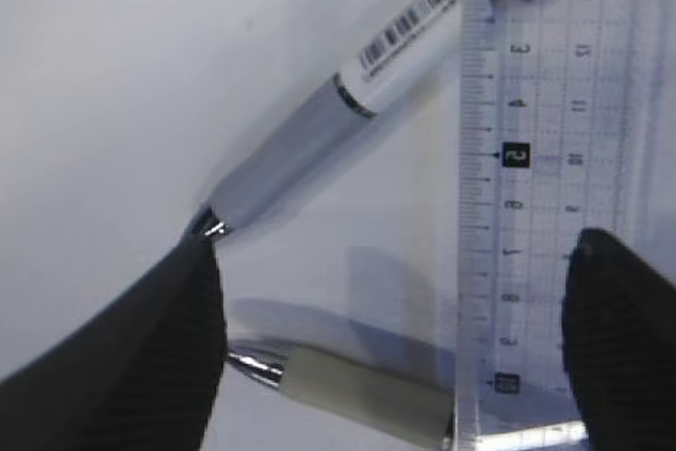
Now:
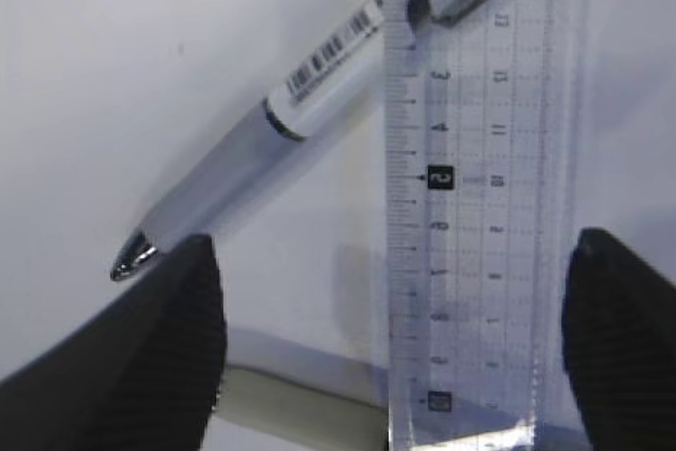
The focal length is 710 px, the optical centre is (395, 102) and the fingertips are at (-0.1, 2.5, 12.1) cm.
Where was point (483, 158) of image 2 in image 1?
[561, 136]
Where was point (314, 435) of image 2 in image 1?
[379, 416]
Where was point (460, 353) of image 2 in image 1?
[530, 335]
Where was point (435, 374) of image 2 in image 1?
[504, 356]
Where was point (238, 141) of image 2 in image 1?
[308, 116]
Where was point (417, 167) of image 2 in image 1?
[491, 144]
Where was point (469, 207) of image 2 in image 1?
[544, 186]
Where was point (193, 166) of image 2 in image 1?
[260, 142]
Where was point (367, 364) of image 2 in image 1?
[433, 346]
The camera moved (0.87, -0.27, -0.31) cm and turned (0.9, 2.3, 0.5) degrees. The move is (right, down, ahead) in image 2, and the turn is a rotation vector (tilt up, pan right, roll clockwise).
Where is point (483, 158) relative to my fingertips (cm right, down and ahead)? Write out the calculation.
Same point in image 1: (561, 136)
Lens distortion: small
Without the rotation = (561, 136) rotated by (-0.9, -2.3, -0.5) degrees = (532, 146)
Disparity in x = 532 - 483 = 49 px
Pixels from centre = 532 - 395 = 137 px
Depth = (focal length × move right - pixels from centre × move ahead) / disparity = (710 × 0.87 - 137 × (-0.31)) / 49 = (617.7 - (-42.47)) / 49 = 660.17 / 49 = 13.5 cm
Right of the camera = (x - centre x) × depth / focal length = (483 - 395) × 13.5 / 710 = 1.7 cm
Down from the camera = (y - centre y) × depth / focal length = (158 - 102) × 13.5 / 710 = 1.1 cm
From the fingertips = (right, down, depth) - fingertips = (1.7, 1.1, 13.5) - (-0.1, 2.5, 12.1) = (1.8, -1.4, 1.4) cm
Between the fingers? no
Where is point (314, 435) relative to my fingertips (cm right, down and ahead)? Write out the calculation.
Same point in image 1: (379, 416)
Lens distortion: small
Without the rotation = (379, 416) rotated by (-0.9, -2.3, -0.5) degrees = (353, 430)
Disparity in x = 353 - 314 = 39 px
Pixels from centre = 353 - 395 = -42 px
Depth = (focal length × move right - pixels from centre × move ahead) / disparity = (710 × 0.87 - (-42) × (-0.31)) / 39 = (617.7 - 13.02) / 39 = 604.68 / 39 = 15.5 cm
Right of the camera = (x - centre x) × depth / focal length = (314 - 395) × 15.5 / 710 = -1.8 cm
Down from the camera = (y - centre y) × depth / focal length = (435 - 102) × 15.5 / 710 = 7.3 cm
From the fingertips = (right, down, depth) - fingertips = (-1.8, 7.3, 15.5) - (-0.1, 2.5, 12.1) = (-1.7, 4.8, 3.4) cm
Between the fingers? no
